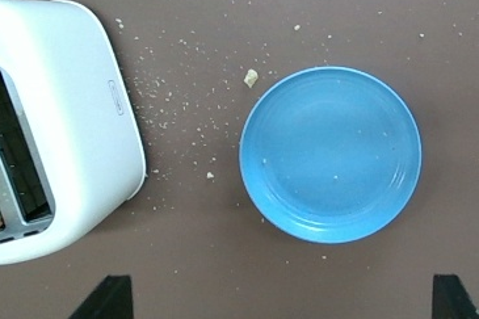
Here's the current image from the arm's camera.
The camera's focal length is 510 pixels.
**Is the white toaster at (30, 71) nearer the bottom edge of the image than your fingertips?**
no

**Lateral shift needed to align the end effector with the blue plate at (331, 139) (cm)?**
right 2.6 cm

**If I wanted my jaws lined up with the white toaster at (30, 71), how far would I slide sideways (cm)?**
left 21.9 cm

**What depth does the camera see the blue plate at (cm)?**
approx. 56.8 cm

